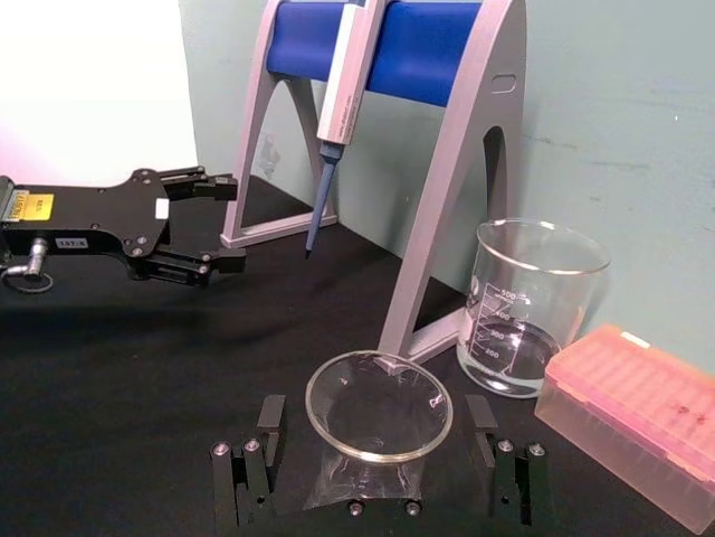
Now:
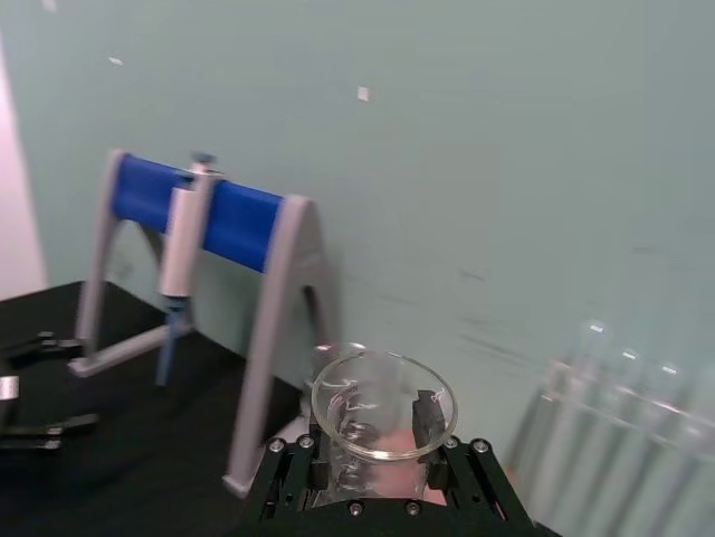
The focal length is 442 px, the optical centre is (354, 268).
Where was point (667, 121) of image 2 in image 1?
out of view
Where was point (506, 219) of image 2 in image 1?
out of view
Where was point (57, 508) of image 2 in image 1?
[205, 354]
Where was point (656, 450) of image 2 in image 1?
out of view
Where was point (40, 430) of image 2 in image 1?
[194, 255]
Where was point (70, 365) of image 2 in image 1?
[219, 236]
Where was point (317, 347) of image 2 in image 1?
[493, 222]
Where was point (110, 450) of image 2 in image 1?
[254, 313]
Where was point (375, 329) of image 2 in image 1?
[569, 208]
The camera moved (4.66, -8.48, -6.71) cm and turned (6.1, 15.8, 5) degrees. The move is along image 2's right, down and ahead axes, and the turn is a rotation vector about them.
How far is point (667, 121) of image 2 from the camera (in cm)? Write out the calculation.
Match in image 1: out of view, so can't triangulate
Depth ≈ 28.1 cm
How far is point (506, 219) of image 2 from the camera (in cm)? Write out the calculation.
Match in image 1: out of view, so can't triangulate
Depth ≈ 35.9 cm
